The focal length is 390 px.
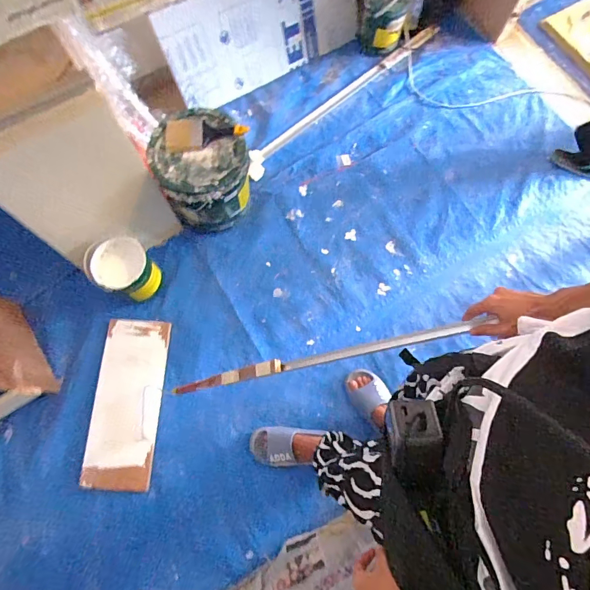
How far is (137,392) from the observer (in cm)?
135.1

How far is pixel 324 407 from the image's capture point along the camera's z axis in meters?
1.362

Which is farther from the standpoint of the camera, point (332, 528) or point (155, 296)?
point (155, 296)

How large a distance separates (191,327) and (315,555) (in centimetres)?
81.8

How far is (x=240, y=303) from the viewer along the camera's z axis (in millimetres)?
1441

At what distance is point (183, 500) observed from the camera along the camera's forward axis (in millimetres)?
1278

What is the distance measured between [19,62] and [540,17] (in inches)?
85.92

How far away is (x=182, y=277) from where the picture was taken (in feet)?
4.729

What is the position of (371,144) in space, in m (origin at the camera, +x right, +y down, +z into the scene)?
(0.315, -0.621, 1.627)

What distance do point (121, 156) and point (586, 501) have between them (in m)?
1.277

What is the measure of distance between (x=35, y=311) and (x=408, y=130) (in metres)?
1.573

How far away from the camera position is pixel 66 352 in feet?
4.576

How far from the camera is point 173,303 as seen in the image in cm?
142.5

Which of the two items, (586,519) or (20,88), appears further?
(20,88)

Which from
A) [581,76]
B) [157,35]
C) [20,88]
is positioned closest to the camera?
[20,88]

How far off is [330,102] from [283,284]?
86.5 centimetres

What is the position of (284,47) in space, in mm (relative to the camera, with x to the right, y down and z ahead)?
(-41, -1018, 1617)

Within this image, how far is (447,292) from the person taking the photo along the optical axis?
4.810 ft

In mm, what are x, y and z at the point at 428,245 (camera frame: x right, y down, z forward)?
(514, -191, 1519)

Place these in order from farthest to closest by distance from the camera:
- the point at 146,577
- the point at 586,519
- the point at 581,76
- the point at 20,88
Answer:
the point at 581,76
the point at 146,577
the point at 20,88
the point at 586,519

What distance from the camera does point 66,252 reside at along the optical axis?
1.276 metres

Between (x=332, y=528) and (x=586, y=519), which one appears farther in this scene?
(x=332, y=528)

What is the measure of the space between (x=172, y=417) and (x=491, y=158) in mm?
1624
